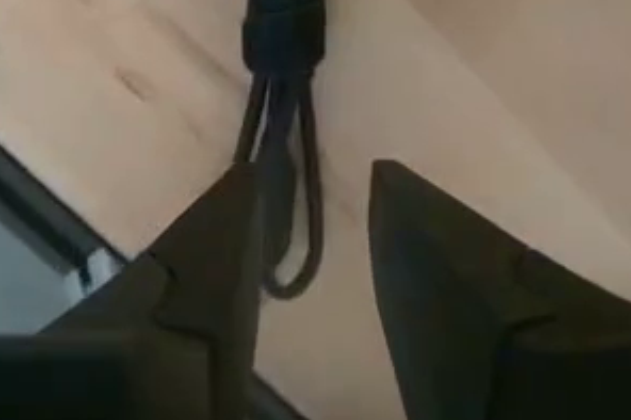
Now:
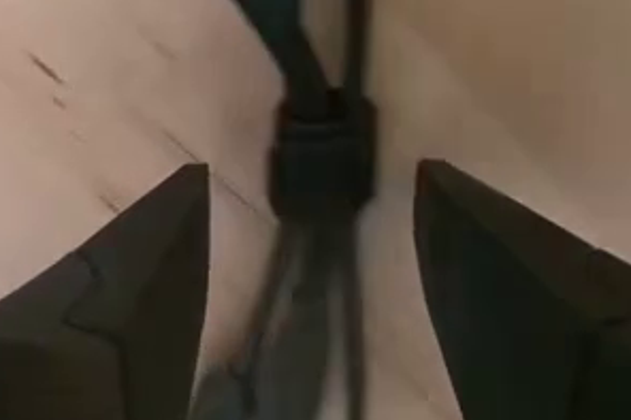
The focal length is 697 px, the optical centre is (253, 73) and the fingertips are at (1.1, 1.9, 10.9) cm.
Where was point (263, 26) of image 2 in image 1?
out of view
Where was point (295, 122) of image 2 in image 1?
out of view
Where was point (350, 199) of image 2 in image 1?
[306, 60]
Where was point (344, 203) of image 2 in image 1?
[301, 63]
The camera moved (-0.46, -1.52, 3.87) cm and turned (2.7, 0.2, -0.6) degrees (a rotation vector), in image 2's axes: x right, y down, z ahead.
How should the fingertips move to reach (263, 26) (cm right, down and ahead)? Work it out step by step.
In image 1: out of view, so can't triangulate
Depth: about 10.8 cm
Right of the camera = (x - centre x) * depth / focal length = (263 - 253) * 10.8 / 697 = 0.2 cm
Down from the camera = (y - centre y) * depth / focal length = (26 - 73) * 10.8 / 697 = -0.7 cm
Offset = (right, down, depth) - fingertips = (0.2, -0.7, 10.8) - (1.1, 1.9, 10.9) = (-0.9, -2.6, -0.1) cm
Between the fingers? no
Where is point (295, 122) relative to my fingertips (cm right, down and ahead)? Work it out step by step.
In image 1: out of view, so can't triangulate
Depth: about 11.3 cm
Right of the camera = (x - centre x) * depth / focal length = (295 - 253) * 11.3 / 697 = 0.7 cm
Down from the camera = (y - centre y) * depth / focal length = (122 - 73) * 11.3 / 697 = 0.8 cm
Offset = (right, down, depth) - fingertips = (0.7, 0.8, 11.3) - (1.1, 1.9, 10.9) = (-0.4, -1.1, 0.4) cm
Between the fingers? maybe
